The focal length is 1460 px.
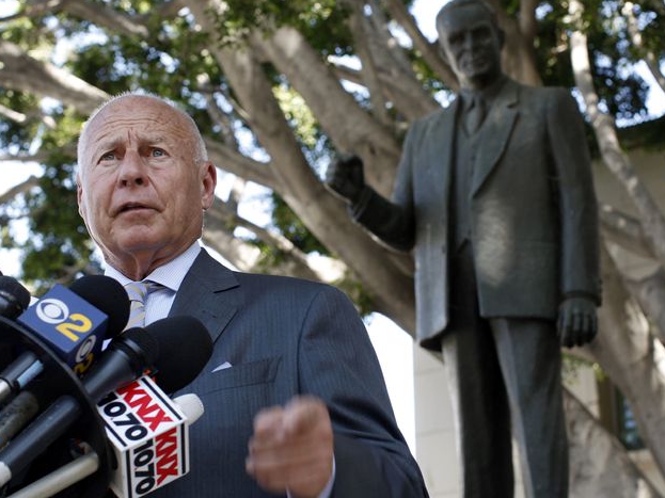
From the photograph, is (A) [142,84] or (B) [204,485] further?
(A) [142,84]

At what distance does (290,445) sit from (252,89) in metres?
9.25

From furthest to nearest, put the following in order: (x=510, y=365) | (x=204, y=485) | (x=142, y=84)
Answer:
(x=142, y=84)
(x=510, y=365)
(x=204, y=485)

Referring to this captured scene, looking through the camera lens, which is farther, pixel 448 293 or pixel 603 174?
pixel 603 174

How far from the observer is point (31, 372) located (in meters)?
2.12

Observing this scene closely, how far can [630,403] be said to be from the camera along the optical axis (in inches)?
402

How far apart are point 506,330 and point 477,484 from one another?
72 cm

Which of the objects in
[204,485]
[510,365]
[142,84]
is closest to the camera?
[204,485]

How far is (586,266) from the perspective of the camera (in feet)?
22.1

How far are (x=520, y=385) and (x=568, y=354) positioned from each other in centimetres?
614

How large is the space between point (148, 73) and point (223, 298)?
30.4ft

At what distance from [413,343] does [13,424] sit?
16.5 m

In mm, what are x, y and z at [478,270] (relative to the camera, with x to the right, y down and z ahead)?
(691, 101, 6934)

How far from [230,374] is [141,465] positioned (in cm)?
58

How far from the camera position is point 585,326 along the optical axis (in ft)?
21.6

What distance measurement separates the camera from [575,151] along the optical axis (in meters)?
7.06

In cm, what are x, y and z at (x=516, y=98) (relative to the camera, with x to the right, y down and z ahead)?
(92, -75, 734)

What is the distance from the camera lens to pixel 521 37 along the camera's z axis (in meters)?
10.9

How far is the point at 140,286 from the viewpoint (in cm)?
309

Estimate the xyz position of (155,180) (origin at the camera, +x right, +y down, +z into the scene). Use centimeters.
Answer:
(-38, -15, 314)

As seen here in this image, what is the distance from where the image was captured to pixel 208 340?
243 cm

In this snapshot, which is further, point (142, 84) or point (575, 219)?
point (142, 84)

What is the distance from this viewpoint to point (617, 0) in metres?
11.0
